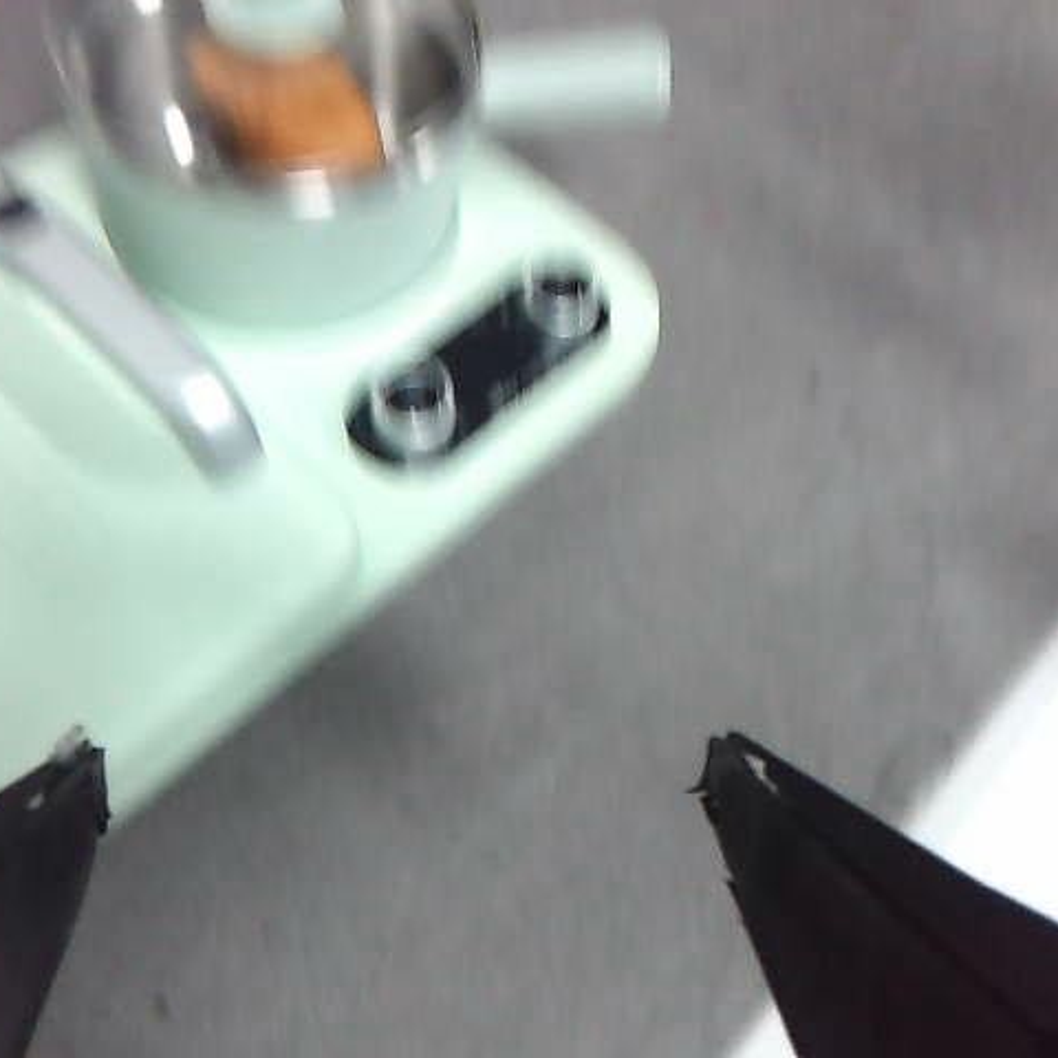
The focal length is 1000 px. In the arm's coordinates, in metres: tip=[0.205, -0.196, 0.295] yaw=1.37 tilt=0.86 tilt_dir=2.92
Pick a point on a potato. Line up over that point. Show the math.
Potato: pixel (278, 106)
Going straight down, the gripper lands at: (395, 977)
Offset right in the image ≈ -0.046 m
Offset up in the image ≈ 0.285 m
Image right, in the arm's axes = (cos(yaw), sin(yaw)) = (cos(1.37), sin(1.37)) = (0.199, 0.980)
Image up, in the arm's axes = (-sin(yaw), cos(yaw)) = (-0.980, 0.199)
Move = offset right × image right + offset up × image up = -0.046 × (0.199, 0.980) + 0.285 × (-0.980, 0.199) = (-0.288, 0.012) m
Target = tip + move = (0.205, -0.196) + (-0.288, 0.012) = (-0.083, -0.184) m
Length of the move = √((-0.288)² + 0.012²) = 0.288 m
Lined up before moving (within 0.02 m)? 0.288 ≥ 0.02, so no
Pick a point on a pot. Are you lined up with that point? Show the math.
Pot: pixel (270, 232)
Going straight down, the gripper lands at: (395, 977)
Offset right in the image ≈ -0.046 m
Offset up in the image ≈ 0.224 m
Image right, in the arm's axes = (cos(yaw), sin(yaw)) = (cos(1.37), sin(1.37)) = (0.199, 0.980)
Image up, in the arm's axes = (-sin(yaw), cos(yaw)) = (-0.980, 0.199)
Move = offset right × image right + offset up × image up = -0.046 × (0.199, 0.980) + 0.224 × (-0.980, 0.199) = (-0.229, -0.001) m
Target = tip + move = (0.205, -0.196) + (-0.229, -0.001) = (-0.024, -0.197) m
Length of the move = √((-0.229)² + (-0.001)²) = 0.229 m
Lined up (within 0.02 m)? 0.229 ≥ 0.02, so no
